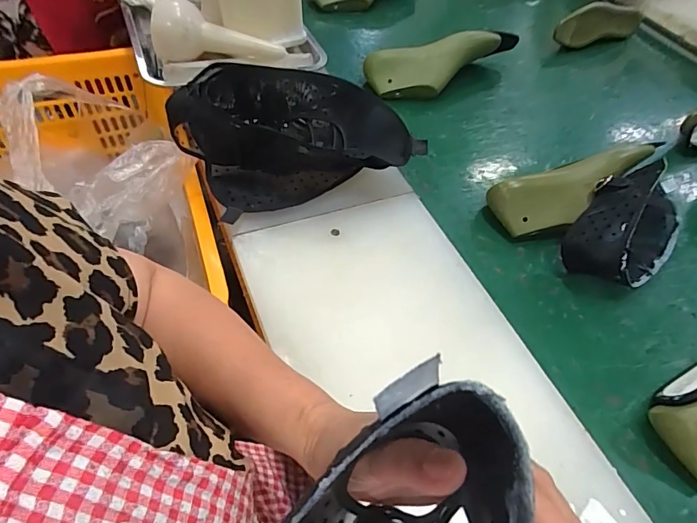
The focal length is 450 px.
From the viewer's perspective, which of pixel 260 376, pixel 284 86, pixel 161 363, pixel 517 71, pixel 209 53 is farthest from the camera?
pixel 517 71

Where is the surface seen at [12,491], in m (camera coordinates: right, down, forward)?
(-0.124, 0.085, 0.166)

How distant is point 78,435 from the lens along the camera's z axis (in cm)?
19.1

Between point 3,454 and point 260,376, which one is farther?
point 260,376

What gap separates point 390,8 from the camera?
108.2cm

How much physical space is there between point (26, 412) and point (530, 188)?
608mm

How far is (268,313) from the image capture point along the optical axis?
483mm

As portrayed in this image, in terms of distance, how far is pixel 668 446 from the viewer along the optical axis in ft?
1.51

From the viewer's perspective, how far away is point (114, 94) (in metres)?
0.87

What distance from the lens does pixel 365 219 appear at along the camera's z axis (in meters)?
0.56

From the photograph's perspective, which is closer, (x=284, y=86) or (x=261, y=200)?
(x=261, y=200)

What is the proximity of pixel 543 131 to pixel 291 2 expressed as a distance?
0.49m

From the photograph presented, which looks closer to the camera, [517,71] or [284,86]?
[284,86]

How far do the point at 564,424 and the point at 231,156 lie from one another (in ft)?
1.58

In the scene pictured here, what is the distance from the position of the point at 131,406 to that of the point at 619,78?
1.17 meters

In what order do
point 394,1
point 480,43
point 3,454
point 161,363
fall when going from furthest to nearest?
1. point 394,1
2. point 480,43
3. point 161,363
4. point 3,454

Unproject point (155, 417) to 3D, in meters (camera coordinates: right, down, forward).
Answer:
(-0.104, 0.084, 0.240)

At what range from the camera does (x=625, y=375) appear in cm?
51.5

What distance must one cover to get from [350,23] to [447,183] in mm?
573

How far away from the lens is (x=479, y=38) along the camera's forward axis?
815 mm

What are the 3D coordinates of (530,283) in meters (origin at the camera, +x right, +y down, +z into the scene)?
(0.237, 0.028, 0.584)

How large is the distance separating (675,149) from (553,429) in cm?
65.6

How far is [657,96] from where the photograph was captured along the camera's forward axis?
0.93 m
